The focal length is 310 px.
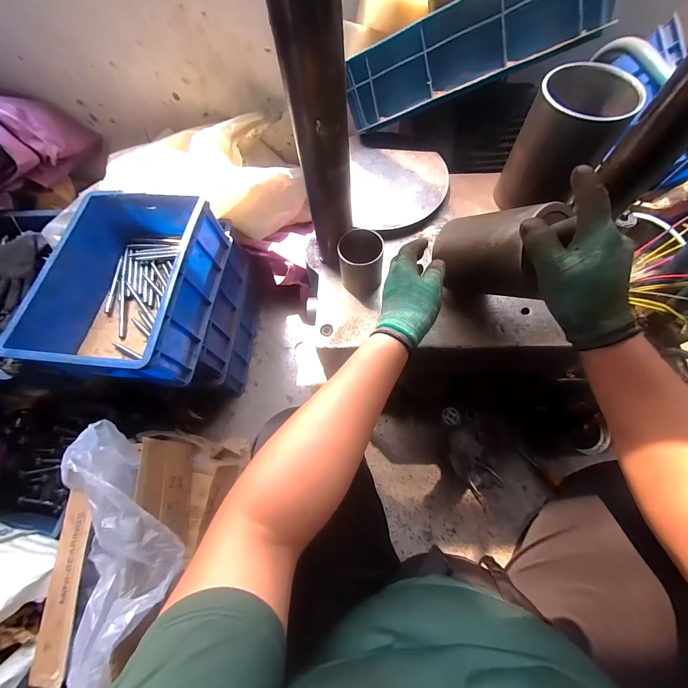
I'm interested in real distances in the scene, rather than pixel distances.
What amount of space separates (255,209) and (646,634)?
1.018m

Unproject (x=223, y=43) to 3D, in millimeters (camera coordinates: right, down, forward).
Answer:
(-293, -729, 725)

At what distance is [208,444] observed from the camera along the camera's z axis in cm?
78.7

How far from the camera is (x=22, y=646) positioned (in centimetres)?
57.0

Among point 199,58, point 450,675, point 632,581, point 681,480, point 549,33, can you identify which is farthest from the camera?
point 199,58

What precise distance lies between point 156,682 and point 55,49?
1.245 m

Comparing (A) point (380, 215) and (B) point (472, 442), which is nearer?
(A) point (380, 215)

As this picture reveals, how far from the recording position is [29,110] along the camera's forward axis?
0.705m

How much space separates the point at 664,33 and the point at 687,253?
44.0 centimetres

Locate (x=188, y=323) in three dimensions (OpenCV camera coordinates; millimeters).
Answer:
(-320, -45, 632)

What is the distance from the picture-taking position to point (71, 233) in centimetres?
64.1

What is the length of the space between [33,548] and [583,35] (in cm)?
133.3

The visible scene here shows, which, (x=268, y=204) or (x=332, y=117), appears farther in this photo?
(x=268, y=204)

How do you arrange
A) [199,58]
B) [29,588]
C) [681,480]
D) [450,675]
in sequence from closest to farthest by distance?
1. [450,675]
2. [681,480]
3. [29,588]
4. [199,58]

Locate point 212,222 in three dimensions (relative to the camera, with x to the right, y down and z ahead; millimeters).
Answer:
(-297, -277, 689)

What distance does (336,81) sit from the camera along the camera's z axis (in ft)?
0.964

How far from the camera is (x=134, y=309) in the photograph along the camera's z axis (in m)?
0.712

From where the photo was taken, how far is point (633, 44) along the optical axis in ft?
1.739

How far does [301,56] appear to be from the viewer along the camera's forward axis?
27.6cm

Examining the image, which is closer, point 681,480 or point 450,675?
point 450,675

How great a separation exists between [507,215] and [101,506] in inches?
28.45

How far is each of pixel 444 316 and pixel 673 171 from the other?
0.561m

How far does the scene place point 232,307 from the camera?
0.835m
